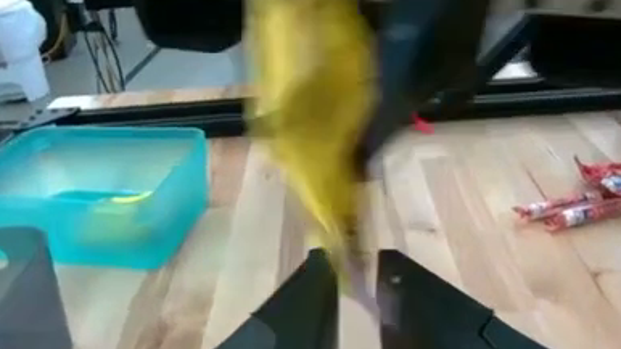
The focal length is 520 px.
- How far back from the lens is the packet @ column 306, row 97?
- 9.0 cm.
- Gripper needs to face the packet @ column 306, row 97. What's the shift across and up/down?
- 1.1 cm left and 3.8 cm up.
